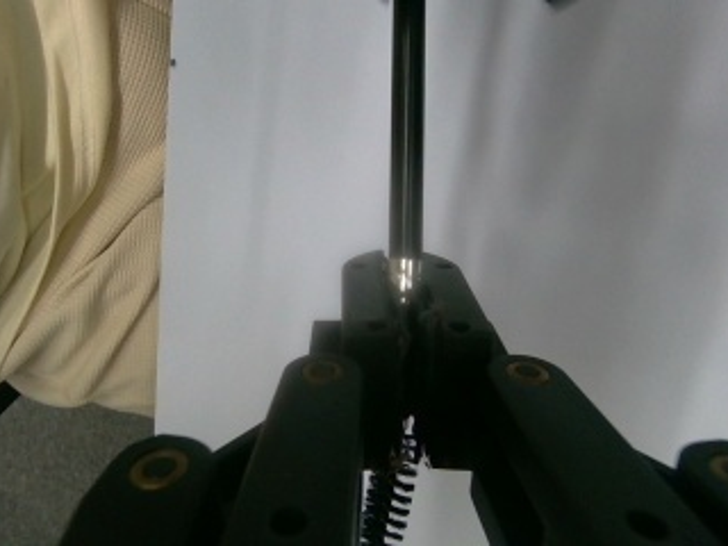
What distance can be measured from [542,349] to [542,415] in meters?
0.141

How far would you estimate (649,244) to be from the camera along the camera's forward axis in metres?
0.186

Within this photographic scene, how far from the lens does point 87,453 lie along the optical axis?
0.922 meters

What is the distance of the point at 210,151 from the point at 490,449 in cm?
15.1

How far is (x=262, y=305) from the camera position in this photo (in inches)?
7.65

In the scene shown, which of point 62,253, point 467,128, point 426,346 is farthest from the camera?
point 62,253

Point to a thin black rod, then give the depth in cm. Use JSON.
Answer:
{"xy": [406, 137], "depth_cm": 8.7}

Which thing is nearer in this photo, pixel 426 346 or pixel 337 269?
pixel 426 346

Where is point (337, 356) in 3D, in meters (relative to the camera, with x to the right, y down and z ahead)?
(-0.004, 0.013, 0.075)

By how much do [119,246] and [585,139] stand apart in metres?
0.210

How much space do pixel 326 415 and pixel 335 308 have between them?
131 millimetres

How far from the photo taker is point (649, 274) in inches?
7.42

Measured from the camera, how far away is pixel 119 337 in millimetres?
253

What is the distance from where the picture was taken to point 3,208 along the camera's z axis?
209 millimetres

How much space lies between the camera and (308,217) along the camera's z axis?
7.35 inches

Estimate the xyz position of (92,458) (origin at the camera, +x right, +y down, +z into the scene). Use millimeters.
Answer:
(-521, 355, 924)

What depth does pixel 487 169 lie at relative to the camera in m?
0.182

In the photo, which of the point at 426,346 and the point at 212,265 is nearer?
the point at 426,346
